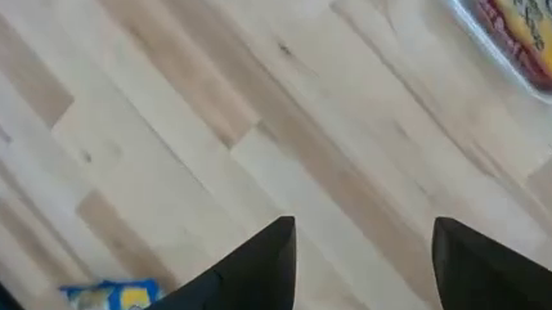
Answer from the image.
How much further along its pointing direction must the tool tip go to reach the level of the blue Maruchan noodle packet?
Roughly 228 millimetres ahead of the tips.
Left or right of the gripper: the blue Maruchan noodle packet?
I'm going with left.
